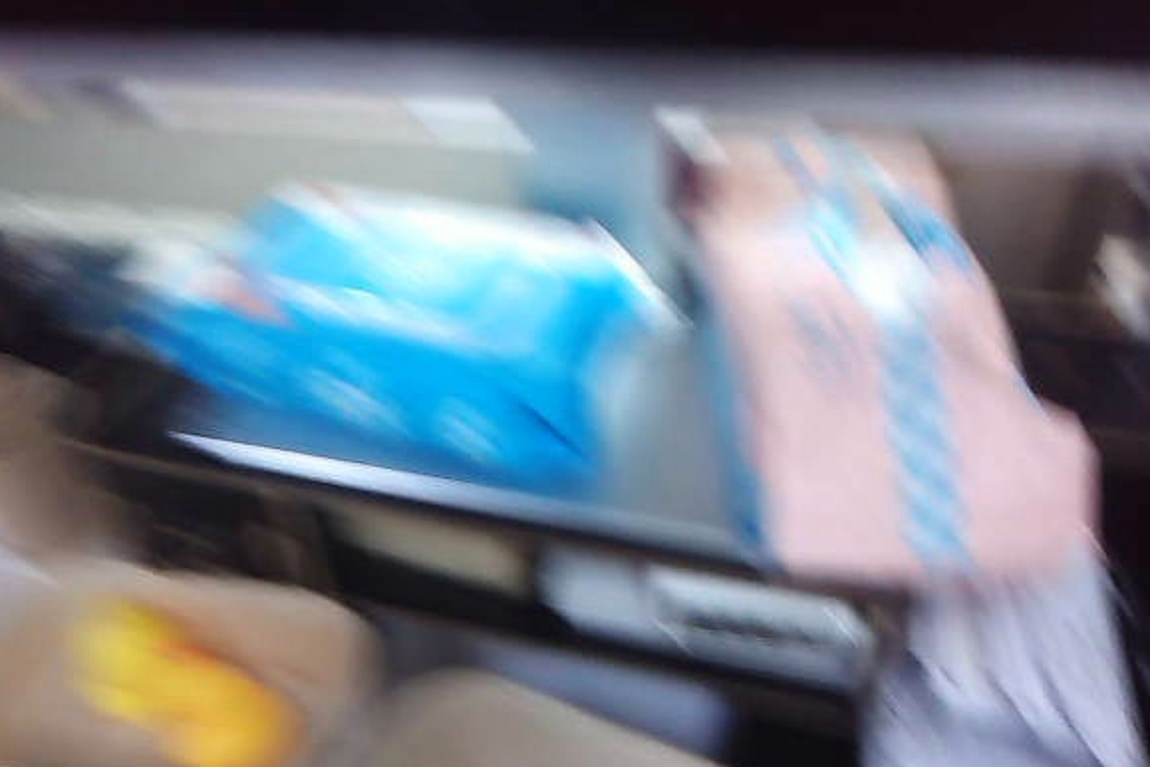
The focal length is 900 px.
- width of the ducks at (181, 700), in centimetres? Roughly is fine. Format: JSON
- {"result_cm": 5}
